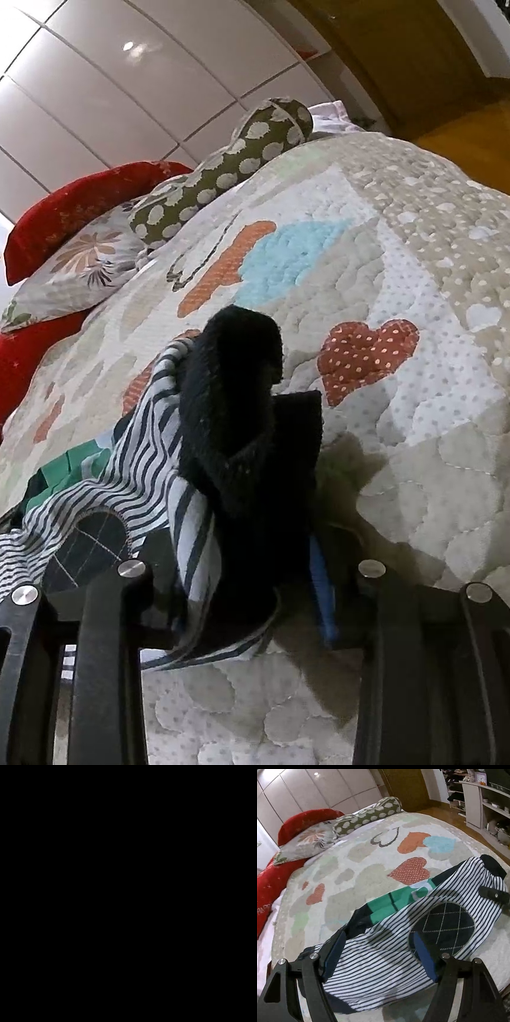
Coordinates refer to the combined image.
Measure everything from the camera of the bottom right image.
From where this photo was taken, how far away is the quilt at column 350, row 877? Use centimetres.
Estimated at 33.0 centimetres.
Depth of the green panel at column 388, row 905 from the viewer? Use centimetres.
Somewhere near 21.7 centimetres.
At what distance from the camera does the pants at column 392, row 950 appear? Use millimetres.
Somewhere near 169 millimetres.
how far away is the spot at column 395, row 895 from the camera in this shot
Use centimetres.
About 21.9 centimetres.
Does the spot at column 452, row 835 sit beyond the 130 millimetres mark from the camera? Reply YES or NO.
YES
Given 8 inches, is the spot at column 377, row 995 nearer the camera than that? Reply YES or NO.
YES
